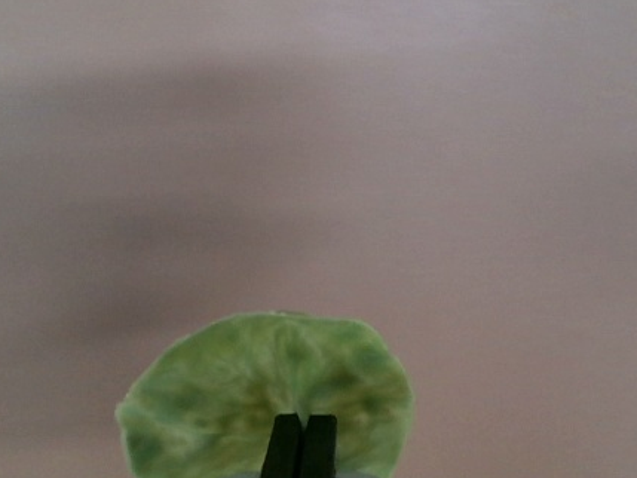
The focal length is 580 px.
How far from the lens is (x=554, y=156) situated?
1.336 ft

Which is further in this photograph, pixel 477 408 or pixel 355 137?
pixel 477 408

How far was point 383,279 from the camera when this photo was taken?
17.34 inches

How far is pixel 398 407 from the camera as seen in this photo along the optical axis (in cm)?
15.8

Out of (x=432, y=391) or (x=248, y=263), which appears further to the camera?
(x=432, y=391)

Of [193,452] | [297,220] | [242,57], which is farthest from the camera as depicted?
[297,220]

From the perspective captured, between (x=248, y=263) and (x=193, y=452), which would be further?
(x=248, y=263)

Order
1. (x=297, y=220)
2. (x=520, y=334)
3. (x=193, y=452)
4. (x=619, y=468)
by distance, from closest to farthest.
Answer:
(x=193, y=452), (x=297, y=220), (x=520, y=334), (x=619, y=468)

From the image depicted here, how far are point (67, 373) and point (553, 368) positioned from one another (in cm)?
39.5

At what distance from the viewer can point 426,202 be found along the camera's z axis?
0.419 meters

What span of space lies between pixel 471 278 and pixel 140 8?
11.91 inches

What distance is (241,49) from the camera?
0.385 metres

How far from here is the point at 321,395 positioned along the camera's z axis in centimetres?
15.7

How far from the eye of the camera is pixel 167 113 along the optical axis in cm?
40.0

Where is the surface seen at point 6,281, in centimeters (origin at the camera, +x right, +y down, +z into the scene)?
(-23.6, 3.2, 44.3)

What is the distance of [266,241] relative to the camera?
1.414 feet

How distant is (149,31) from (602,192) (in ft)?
1.114

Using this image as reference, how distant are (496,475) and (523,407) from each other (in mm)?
73

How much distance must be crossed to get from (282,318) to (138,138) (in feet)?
0.934

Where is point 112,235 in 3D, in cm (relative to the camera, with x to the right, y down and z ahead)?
(-15.2, -0.3, 43.0)

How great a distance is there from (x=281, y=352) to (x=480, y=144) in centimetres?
29.3

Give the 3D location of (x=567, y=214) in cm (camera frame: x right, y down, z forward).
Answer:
(18.7, -1.8, 42.1)

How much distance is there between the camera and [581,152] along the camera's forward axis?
1.331ft
